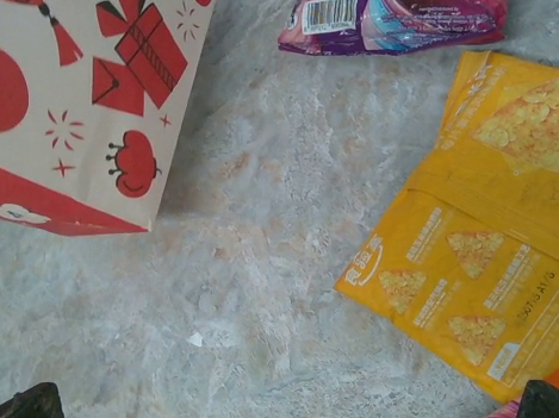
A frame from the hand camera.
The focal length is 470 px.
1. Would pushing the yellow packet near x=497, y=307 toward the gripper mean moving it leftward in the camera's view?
yes
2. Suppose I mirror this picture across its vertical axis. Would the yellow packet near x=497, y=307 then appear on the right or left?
left
